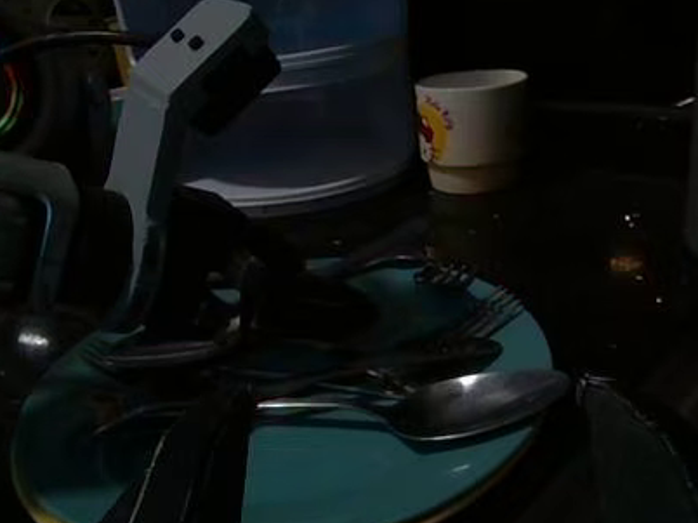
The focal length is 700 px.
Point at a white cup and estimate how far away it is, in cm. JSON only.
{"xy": [473, 112], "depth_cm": 51.1}
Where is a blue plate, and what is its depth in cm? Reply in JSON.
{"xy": [337, 487], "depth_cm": 23.8}
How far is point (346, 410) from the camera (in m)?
0.276
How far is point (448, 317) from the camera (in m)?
0.332
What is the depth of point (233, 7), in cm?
26.7
